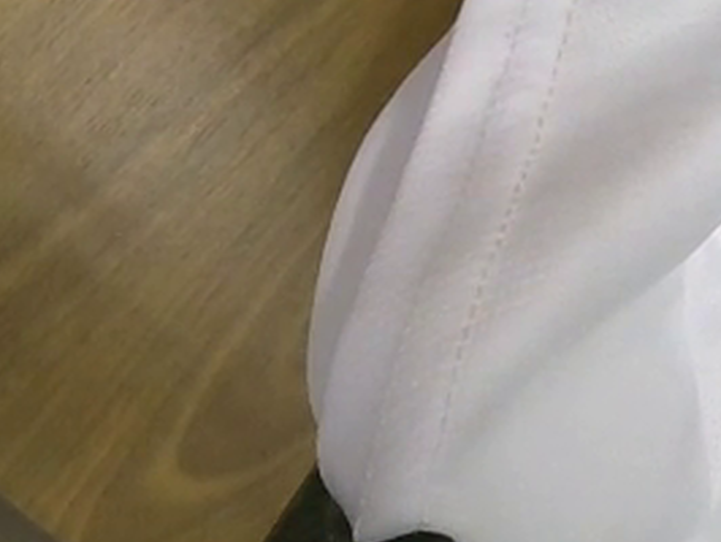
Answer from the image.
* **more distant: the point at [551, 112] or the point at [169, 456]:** The point at [169, 456].
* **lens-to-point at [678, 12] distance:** 7.1 inches.
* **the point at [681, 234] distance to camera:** 7.0 inches.
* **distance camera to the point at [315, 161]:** 7.9 inches.
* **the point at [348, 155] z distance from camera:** 7.9 inches.
